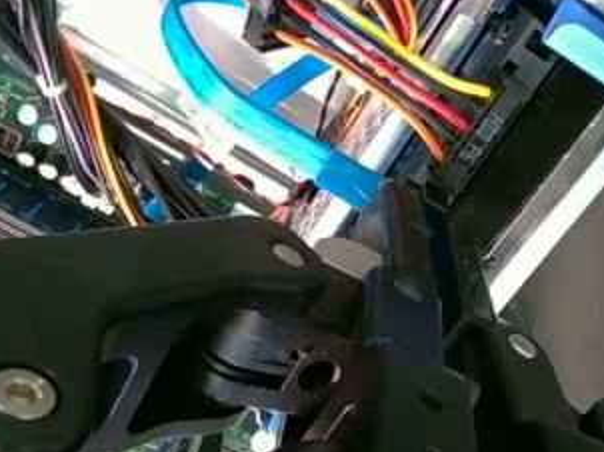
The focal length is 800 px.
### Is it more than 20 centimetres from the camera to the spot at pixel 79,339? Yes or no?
No

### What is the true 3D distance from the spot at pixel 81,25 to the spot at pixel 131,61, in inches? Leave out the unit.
0.9

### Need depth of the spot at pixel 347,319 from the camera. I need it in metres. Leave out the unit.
0.119

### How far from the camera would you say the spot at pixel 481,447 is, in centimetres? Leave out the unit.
11.1

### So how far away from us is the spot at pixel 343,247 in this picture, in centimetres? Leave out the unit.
13.6

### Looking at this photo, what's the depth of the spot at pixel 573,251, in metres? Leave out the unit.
0.294

